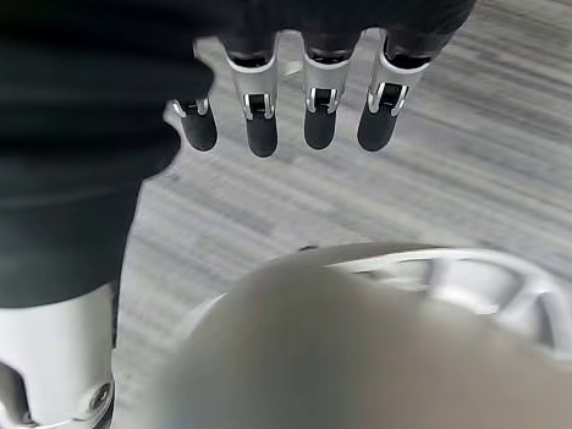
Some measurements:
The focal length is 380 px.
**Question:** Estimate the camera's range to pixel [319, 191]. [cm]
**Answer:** Its depth is about 64.9 centimeters.

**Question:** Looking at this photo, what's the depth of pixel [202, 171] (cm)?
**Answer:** The depth is 67.5 centimeters.

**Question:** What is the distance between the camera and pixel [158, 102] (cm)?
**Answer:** It's about 6.4 centimeters away.

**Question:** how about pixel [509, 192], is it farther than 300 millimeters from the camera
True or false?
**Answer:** True

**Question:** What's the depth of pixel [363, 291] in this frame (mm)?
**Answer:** Looks like 154 millimeters.

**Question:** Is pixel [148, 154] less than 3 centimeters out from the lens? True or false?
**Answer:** False

